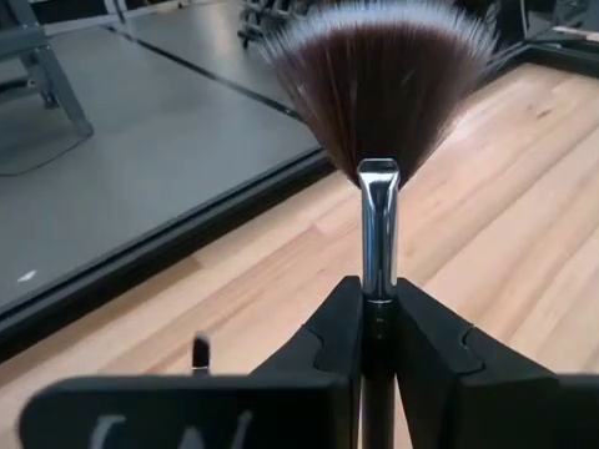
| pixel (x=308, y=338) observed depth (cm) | 7 |
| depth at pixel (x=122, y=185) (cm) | 193 |
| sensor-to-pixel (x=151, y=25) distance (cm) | 394 |
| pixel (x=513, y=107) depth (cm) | 41 |
